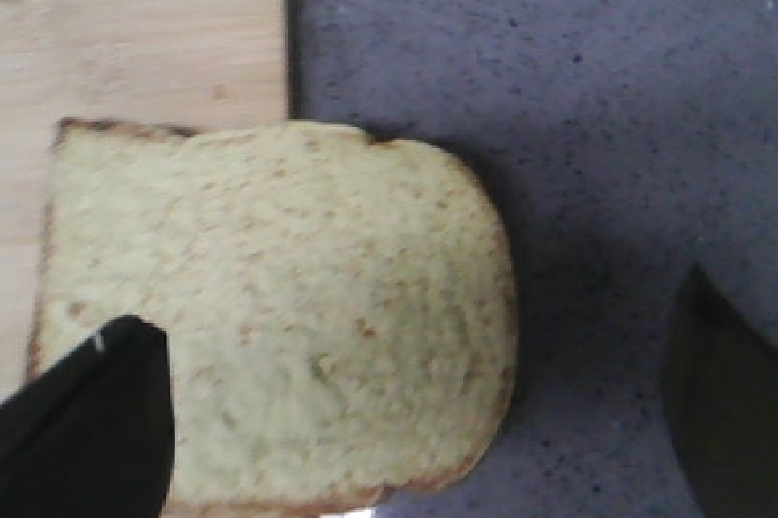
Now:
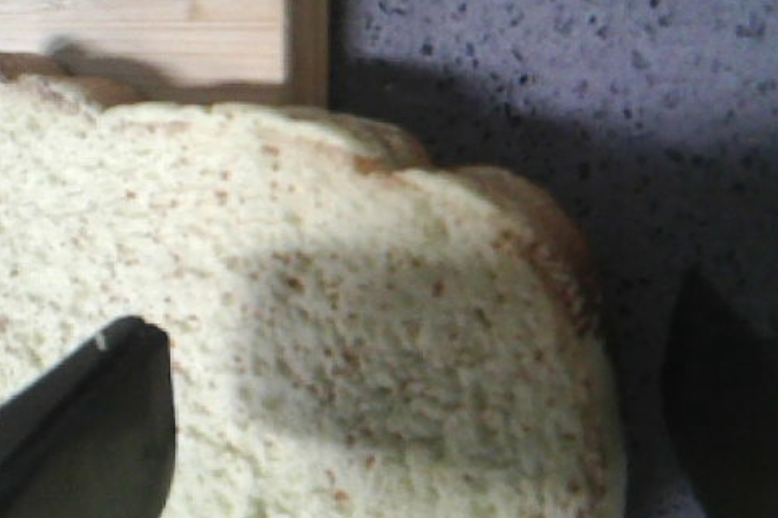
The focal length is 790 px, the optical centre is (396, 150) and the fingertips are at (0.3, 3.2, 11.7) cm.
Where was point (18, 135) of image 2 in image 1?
[107, 165]
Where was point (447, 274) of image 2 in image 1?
[422, 186]
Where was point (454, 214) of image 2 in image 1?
[422, 156]
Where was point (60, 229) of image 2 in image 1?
[143, 221]
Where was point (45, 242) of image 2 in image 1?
[128, 234]
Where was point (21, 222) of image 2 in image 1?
[105, 225]
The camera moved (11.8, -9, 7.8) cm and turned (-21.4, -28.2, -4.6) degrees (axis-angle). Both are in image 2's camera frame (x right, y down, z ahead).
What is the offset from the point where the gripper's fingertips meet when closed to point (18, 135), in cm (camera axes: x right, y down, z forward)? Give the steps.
Match in image 1: (107, 165)
Lens distortion: small
With the camera's turn undone = (107, 165) rotated by (21.4, 28.2, 4.6) degrees = (519, -149)
Shift in x = 519 - 18 = 501 px
Pixels from centre = 519 - 396 = 123 px
Depth = (focal length * move right - pixels from centre * move ahead) / shift = (790 * 11.8 - 123 * 7.8) / 501 = (9322 - 959.4) / 501 = 8362.6 / 501 = 16.7 cm
Right of the camera = (x - centre x) * depth / focal length = (18 - 396) * 16.7 / 790 = -8.0 cm
Down from the camera = (y - centre y) * depth / focal length = (135 - 150) * 16.7 / 790 = -0.3 cm
Offset = (right, down, depth) - fingertips = (-8.0, -0.3, 16.7) - (0.3, 3.2, 11.7) = (-8.3, -3.5, 5.0) cm
If I closed now, would that point be between the fingertips? no
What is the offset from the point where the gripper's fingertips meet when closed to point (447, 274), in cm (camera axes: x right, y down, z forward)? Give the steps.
Match in image 1: (422, 186)
Lens distortion: small
With the camera's turn undone = (422, 186) rotated by (21.4, 28.2, 4.6) degrees = (884, -123)
Shift in x = 884 - 447 = 437 px
Pixels from centre = 884 - 396 = 488 px
Depth = (focal length * move right - pixels from centre * move ahead) / shift = (790 * 11.8 - 488 * 7.8) / 437 = (9322 - 3806.4) / 437 = 5515.6 / 437 = 12.6 cm
Right of the camera = (x - centre x) * depth / focal length = (447 - 396) * 12.6 / 790 = 0.8 cm
Down from the camera = (y - centre y) * depth / focal length = (274 - 150) * 12.6 / 790 = 2.0 cm
Offset = (right, down, depth) - fingertips = (0.8, 2.0, 12.6) - (0.3, 3.2, 11.7) = (0.5, -1.2, 0.9) cm
If I closed now, would that point be between the fingertips? maybe
